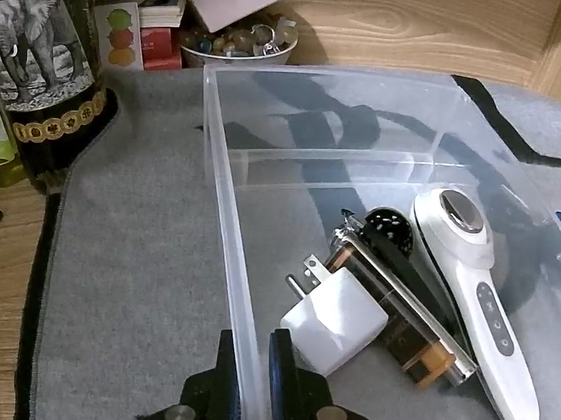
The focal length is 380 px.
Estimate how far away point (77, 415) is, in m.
0.145
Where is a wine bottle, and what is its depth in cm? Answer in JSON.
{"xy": [35, 18], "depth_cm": 13.9}
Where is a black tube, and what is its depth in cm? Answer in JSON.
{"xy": [387, 233], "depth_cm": 19.3}
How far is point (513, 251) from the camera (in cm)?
18.6
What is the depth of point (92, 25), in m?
0.176
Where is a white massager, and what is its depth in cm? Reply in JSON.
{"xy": [481, 279], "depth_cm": 17.7}
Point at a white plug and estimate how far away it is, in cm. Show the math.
Location: (335, 319)
Endpoints: (305, 294), (357, 353)
Apparent span = √((357 − 305)² + (353 − 294)²) = 79 px
Actual span ≈ 3.1 cm
Depth = focal length × actual span / apparent span = 380 × 3.1 / 79 = 14.9 cm
